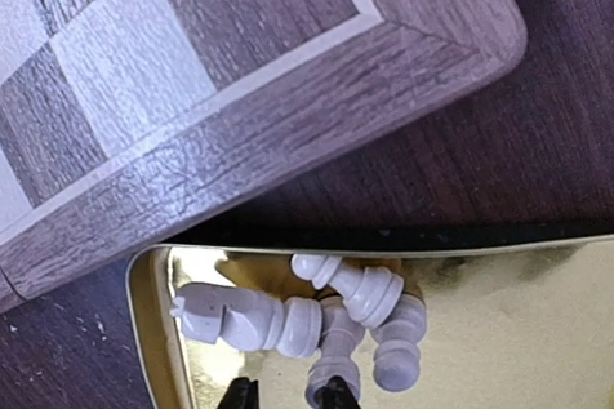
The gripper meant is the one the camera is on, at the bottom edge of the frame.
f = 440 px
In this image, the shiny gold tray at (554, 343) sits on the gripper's right.
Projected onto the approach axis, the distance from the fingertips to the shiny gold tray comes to 0.016 meters.
